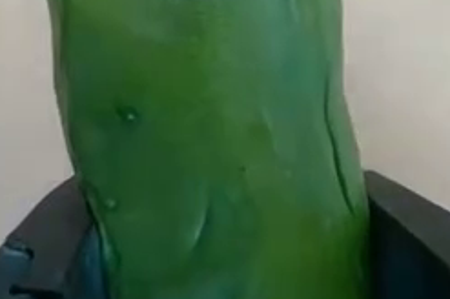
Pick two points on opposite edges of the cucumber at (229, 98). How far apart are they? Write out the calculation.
True size: about 4.1 cm
Edge pixels: (62, 122), (342, 83)
Size in the image = sqrt((342 - 62)^2 + (122 - 83)^2) = 283 px
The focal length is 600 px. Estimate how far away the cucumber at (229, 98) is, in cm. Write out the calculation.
Distance = focal length * true size / size in the image = 600 * 4.1 / 283 = 8.7 cm
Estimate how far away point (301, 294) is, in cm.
8.5
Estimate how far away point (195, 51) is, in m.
0.081
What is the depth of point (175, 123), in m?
0.083
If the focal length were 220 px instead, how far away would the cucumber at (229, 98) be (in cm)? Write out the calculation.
Distance = focal length * true size / size in the image = 220 * 4.1 / 283 = 3.2 cm
